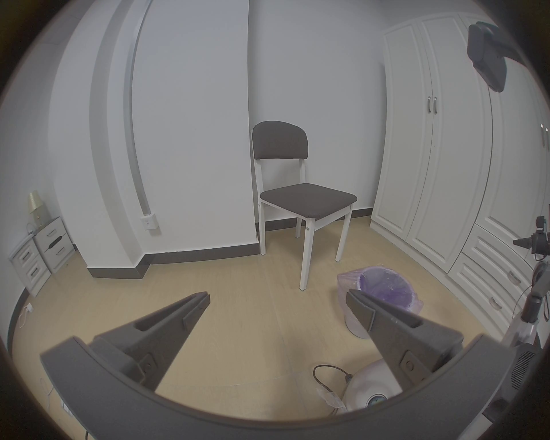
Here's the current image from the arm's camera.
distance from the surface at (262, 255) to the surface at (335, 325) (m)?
0.605 m
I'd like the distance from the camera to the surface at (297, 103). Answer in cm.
87.4 cm
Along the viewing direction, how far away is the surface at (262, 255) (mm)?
974 mm
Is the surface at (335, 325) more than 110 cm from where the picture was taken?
No
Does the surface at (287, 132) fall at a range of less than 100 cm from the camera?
Yes
